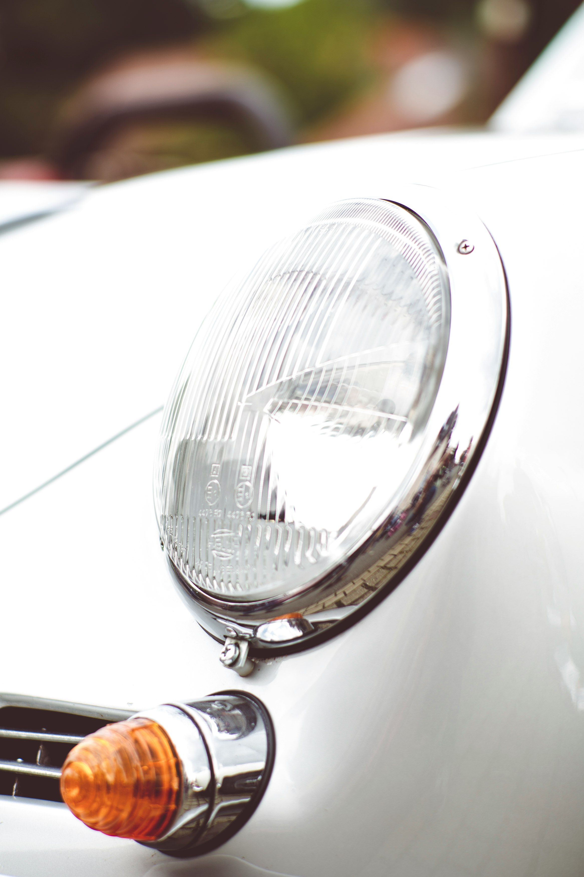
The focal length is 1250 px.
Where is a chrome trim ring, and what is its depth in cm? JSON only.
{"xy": [433, 459], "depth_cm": 50.1}
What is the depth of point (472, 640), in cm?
49.3
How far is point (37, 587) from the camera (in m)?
0.60
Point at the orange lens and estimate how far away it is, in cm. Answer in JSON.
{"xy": [123, 780], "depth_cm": 49.0}
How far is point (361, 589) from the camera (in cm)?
50.8
